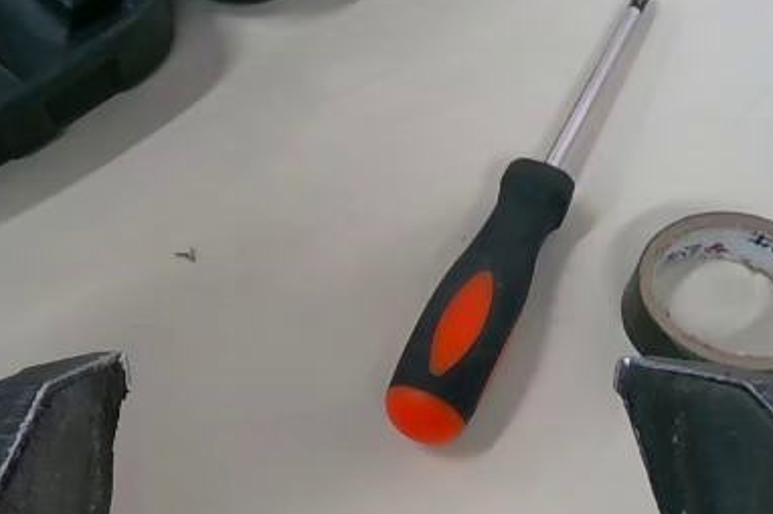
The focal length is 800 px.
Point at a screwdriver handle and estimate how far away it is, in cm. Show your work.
Pixel: (460, 338)
Endpoints: (442, 282), (516, 319)
Size in the image = sqrt((516 - 442)^2 + (319 - 282)^2) = 83 px
Physical size: about 2.3 cm
Depth = focal length * physical size / size in the image = 800 * 2.3 / 83 = 22.2 cm
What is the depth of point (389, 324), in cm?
23.9
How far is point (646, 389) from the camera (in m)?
0.10
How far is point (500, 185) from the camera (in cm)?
25.6
